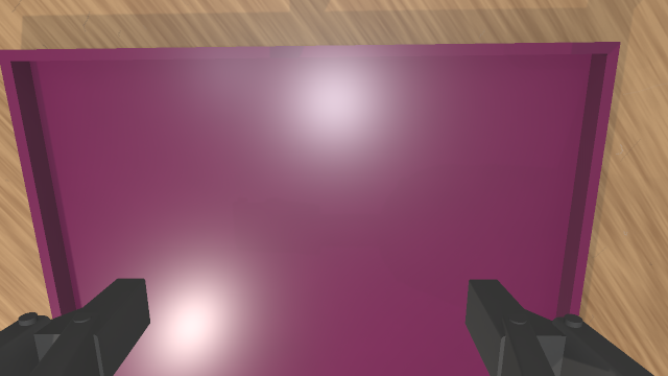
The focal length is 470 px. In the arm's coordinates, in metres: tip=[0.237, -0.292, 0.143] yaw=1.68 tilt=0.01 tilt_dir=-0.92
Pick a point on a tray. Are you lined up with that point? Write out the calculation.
Tray: pixel (312, 194)
Spot straight below the gripper: (319, 206)
Gap right in the picture ≈ -0.003 m
Gap up in the picture ≈ 0.006 m
Picture right, in the arm's axes = (cos(yaw), sin(yaw)) = (cos(1.68), sin(1.68)) = (-0.109, 0.994)
Picture up, in the arm's axes = (-sin(yaw), cos(yaw)) = (-0.994, -0.109)
Move = gap right × picture right + gap up × picture up = -0.003 × (-0.109, 0.994) + 0.006 × (-0.994, -0.109) = (-0.006, -0.004) m
Goal = tip + move = (0.237, -0.292) + (-0.006, -0.004) = (0.231, -0.296) m
Distance to move = √((-0.006)² + (-0.004)²) = 0.007 m
Lined up (within 0.02 m)? 0.007 < 0.02, so yes
